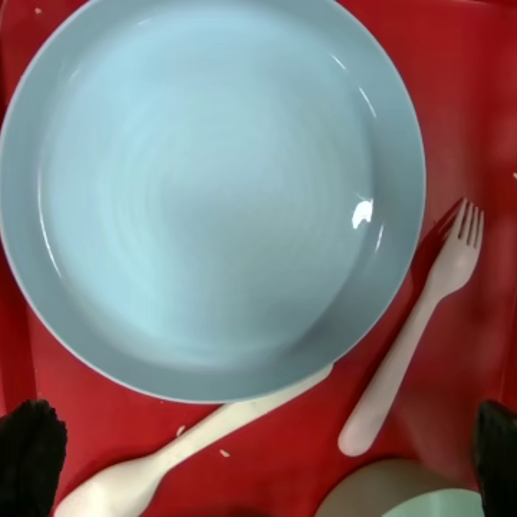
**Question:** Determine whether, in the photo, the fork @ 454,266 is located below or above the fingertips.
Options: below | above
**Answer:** above

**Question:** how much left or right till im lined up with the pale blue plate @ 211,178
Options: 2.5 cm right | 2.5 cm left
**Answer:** 2.5 cm left

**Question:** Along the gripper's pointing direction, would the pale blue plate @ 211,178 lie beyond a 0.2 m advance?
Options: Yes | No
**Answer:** No

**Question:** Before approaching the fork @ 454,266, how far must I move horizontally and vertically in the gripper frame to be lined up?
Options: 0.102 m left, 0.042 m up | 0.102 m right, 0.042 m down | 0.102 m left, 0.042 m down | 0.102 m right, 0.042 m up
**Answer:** 0.102 m right, 0.042 m down

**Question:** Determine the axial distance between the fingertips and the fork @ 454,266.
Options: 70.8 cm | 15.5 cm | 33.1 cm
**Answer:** 15.5 cm

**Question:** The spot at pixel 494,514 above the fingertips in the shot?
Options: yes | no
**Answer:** no

